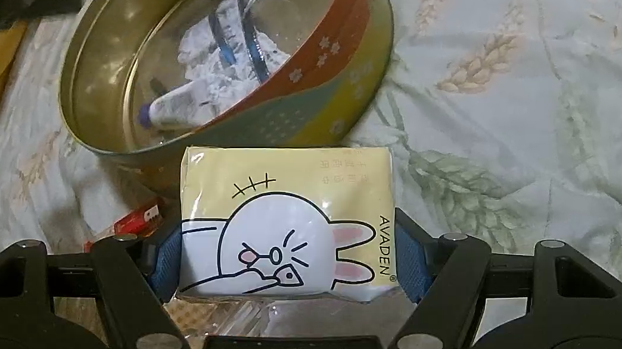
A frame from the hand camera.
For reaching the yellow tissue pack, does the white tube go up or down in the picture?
down
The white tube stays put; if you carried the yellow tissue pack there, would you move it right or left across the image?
left
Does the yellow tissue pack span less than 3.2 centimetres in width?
no
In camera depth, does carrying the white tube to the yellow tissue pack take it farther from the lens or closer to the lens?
closer
